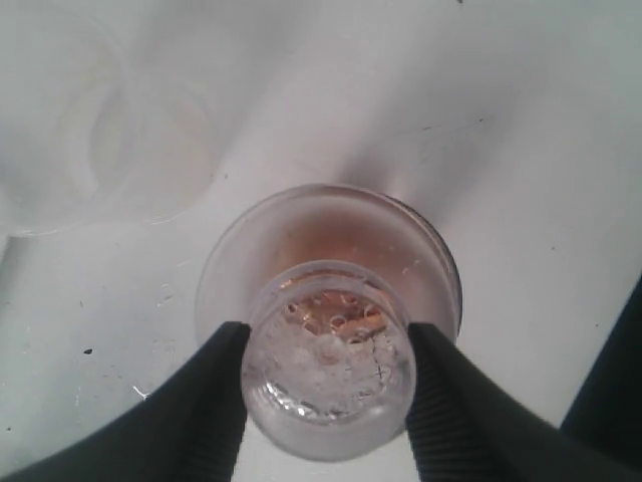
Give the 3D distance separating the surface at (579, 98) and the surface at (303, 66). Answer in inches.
The surface at (579, 98) and the surface at (303, 66) are 7.2 inches apart.
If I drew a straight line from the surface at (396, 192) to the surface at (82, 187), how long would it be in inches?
As the crow flies, the surface at (396, 192) to the surface at (82, 187) is 8.9 inches.
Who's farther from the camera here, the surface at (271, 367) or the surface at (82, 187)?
As for the surface at (271, 367) and the surface at (82, 187), the farther away is the surface at (82, 187).
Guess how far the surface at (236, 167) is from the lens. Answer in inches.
In camera coordinates, the surface at (236, 167) has a depth of 13.6 inches.
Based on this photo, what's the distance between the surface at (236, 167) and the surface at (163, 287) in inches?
The distance separating the surface at (236, 167) and the surface at (163, 287) is roughly 3.9 inches.
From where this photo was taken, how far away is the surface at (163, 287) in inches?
The picture puts the surface at (163, 287) at a depth of 13.7 inches.
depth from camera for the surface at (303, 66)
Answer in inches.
The surface at (303, 66) appears at a camera distance of 13.4 inches.
